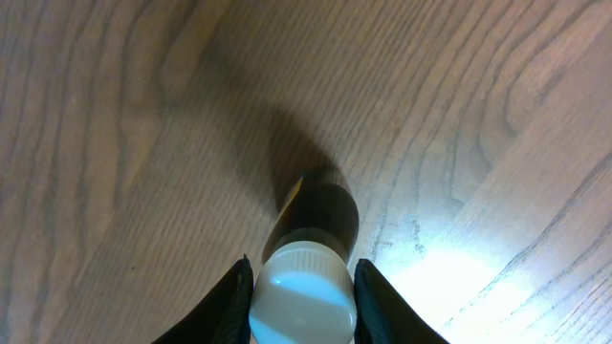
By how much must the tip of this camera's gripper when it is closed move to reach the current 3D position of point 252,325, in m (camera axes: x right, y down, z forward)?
(-0.013, 0.006, -0.013)

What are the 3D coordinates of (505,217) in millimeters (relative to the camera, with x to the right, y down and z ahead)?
(122, 28, 185)

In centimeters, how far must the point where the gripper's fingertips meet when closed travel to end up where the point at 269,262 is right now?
1.4

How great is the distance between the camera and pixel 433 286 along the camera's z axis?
7.71 inches

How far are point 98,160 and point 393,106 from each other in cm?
18.4

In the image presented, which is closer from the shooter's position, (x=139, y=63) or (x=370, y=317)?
(x=370, y=317)

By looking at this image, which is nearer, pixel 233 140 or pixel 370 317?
pixel 370 317

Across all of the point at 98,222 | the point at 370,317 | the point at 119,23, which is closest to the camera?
the point at 370,317

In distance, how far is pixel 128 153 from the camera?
0.630ft

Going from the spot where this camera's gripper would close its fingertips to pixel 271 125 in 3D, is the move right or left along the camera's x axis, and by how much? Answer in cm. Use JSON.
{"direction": "left", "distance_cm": 1.9}

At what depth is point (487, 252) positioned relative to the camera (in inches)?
7.47

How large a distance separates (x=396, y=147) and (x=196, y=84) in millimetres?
123

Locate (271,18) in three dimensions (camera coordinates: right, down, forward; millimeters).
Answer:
(-18, -85, 173)

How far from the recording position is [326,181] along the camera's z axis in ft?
0.60

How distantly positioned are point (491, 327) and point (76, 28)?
0.32 metres

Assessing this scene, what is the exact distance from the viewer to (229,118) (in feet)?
0.60

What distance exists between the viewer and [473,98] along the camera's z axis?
0.572 feet

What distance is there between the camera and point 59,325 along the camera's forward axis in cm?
21.7

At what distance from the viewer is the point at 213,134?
18.7 centimetres

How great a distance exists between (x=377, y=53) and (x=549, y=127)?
107mm

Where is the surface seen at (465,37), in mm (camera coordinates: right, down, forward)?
(89, -73, 169)

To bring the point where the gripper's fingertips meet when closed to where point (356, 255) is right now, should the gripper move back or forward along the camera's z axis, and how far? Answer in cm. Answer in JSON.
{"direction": "forward", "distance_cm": 10.1}

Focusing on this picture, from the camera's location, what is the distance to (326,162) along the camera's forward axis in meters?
0.19

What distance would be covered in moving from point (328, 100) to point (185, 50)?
3.47 inches

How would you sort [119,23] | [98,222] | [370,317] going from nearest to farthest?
[370,317], [119,23], [98,222]

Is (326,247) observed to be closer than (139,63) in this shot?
Yes

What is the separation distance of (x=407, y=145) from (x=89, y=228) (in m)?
0.21
